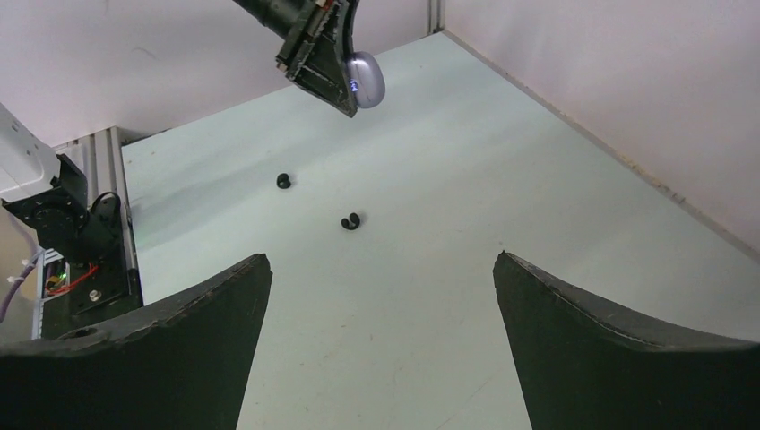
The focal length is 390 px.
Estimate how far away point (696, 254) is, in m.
0.48
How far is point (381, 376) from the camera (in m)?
0.42
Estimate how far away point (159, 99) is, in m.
0.75
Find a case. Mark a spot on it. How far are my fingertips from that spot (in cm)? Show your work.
Where the fingertips would meet: at (381, 261), depth ≈ 14.9 cm
Case: at (365, 78), depth ≈ 42.9 cm
Forward = object depth - fingertip depth = 42.9 - 14.9 = 28.0 cm
Right of the fingertips ≈ -2.0 cm
Down from the fingertips ≈ -17.1 cm
Straight-line distance = √(forward² + right² + down²) = √(28.0² + (-2.0)² + (-17.1)²) = 32.9 cm
